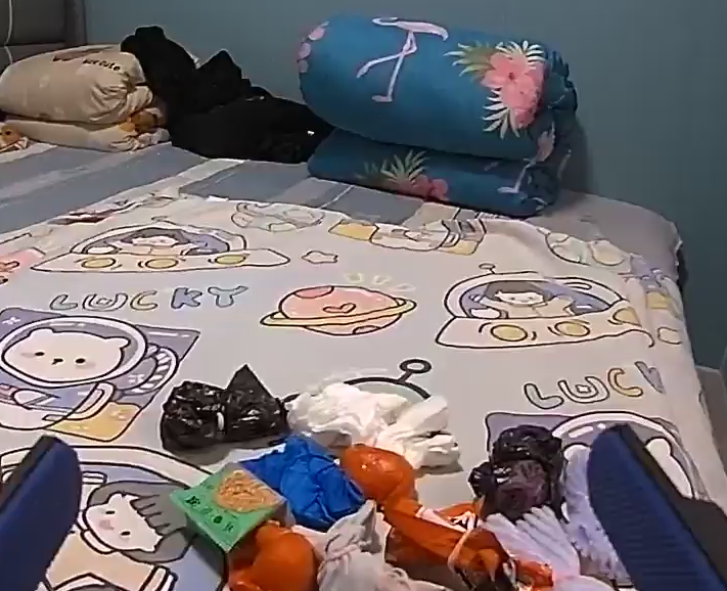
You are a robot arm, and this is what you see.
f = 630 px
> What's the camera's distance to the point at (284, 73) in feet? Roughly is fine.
approx. 7 feet
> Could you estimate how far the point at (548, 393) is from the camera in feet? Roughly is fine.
approx. 2 feet
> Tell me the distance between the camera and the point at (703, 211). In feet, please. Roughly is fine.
approx. 5 feet
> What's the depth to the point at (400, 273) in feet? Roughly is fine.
approx. 3 feet
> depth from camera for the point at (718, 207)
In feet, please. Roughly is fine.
approx. 5 feet
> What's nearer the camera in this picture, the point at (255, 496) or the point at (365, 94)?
the point at (255, 496)
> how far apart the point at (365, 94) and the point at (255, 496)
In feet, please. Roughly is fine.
approx. 4 feet
